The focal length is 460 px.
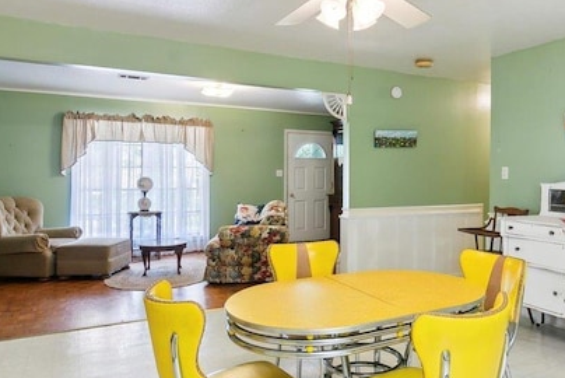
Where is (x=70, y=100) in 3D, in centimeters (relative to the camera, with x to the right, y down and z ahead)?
(-298, -129, 698)

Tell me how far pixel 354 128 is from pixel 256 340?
3302 millimetres

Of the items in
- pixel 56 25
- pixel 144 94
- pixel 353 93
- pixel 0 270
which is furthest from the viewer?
pixel 144 94

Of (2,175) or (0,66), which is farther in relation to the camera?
(2,175)

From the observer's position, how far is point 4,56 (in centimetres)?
364

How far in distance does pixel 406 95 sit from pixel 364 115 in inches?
24.2

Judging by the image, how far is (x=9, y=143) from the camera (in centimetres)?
670

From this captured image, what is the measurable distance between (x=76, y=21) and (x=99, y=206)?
402cm

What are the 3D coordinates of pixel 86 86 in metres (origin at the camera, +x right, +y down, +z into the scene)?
(-2.55, -1.37, 6.39)

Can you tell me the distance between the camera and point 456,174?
520 cm

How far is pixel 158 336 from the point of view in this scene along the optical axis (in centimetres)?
168

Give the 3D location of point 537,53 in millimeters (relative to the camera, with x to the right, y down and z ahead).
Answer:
(2265, -1201, 3759)

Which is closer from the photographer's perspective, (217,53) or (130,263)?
(217,53)

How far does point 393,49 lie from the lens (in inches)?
160

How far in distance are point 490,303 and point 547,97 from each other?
2.36 metres

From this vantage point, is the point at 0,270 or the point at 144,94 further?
the point at 144,94

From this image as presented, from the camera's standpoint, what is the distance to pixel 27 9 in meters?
3.40

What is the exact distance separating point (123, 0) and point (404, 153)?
10.2ft

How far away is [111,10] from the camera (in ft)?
10.9

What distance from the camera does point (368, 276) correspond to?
2502 mm

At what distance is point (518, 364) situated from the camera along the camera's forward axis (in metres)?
2.90

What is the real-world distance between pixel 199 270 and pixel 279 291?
4.13 metres

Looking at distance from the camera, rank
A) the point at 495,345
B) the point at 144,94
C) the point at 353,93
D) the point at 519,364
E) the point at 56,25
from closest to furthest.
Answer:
the point at 495,345 → the point at 519,364 → the point at 56,25 → the point at 353,93 → the point at 144,94
